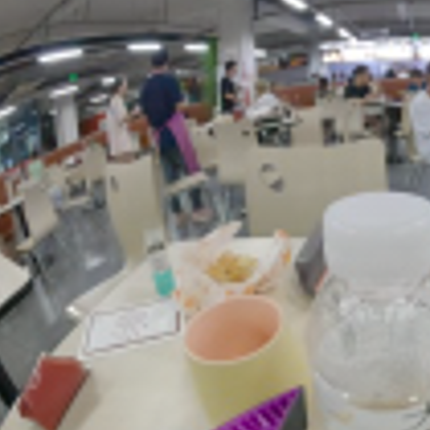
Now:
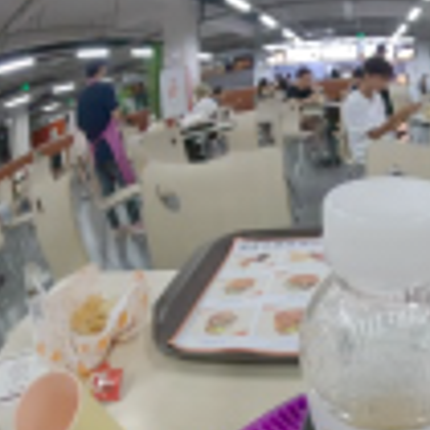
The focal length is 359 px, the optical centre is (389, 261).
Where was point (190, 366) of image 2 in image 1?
hidden
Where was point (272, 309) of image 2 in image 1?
hidden
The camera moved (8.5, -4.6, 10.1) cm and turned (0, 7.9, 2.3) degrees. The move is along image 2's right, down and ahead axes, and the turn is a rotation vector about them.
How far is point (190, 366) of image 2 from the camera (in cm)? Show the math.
Same point in image 1: hidden, so can't triangulate
Depth by eye ~ 31.4 cm
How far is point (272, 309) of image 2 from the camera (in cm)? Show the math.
Same point in image 1: hidden, so can't triangulate
Depth by eye ~ 39.4 cm
